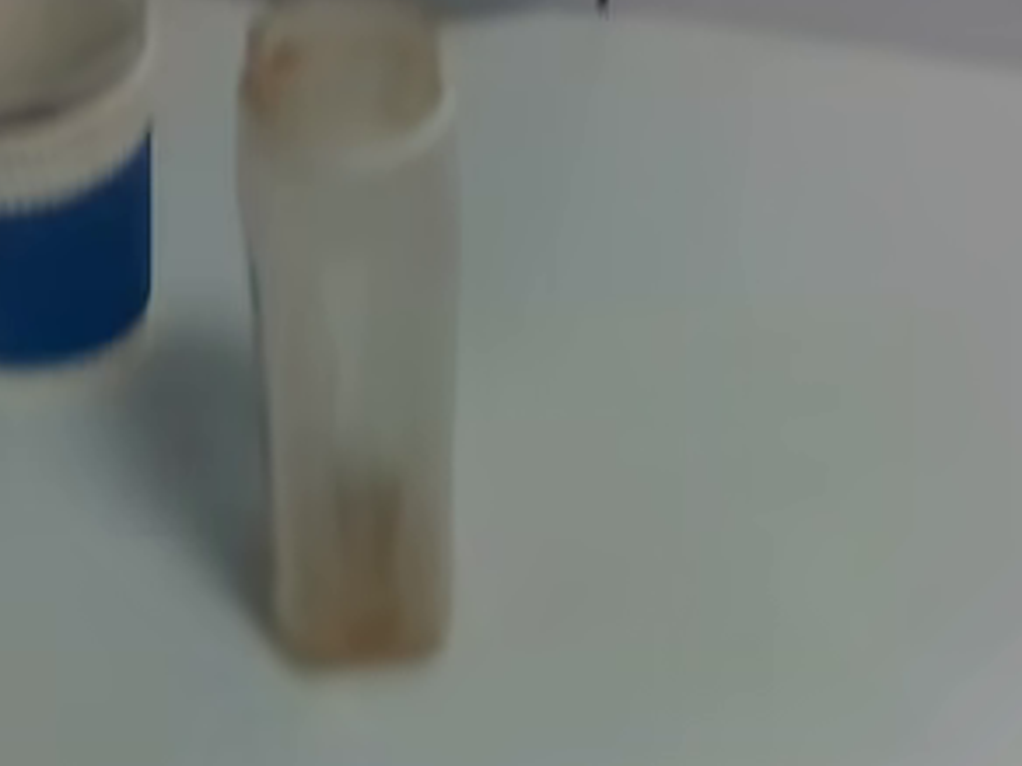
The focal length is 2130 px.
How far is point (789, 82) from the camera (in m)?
0.65
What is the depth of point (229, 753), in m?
0.46
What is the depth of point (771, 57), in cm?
66.0
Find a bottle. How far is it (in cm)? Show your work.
Pixel: (348, 103)
Opposite edges: (258, 332), (454, 325)
Apparent size = sqrt((454 - 258)^2 + (332 - 325)^2) = 196 px
Physical size ≈ 3.9 cm
Distance from the camera = focal length * physical size / apparent size = 2130 * 3.9 / 196 = 42.4 cm
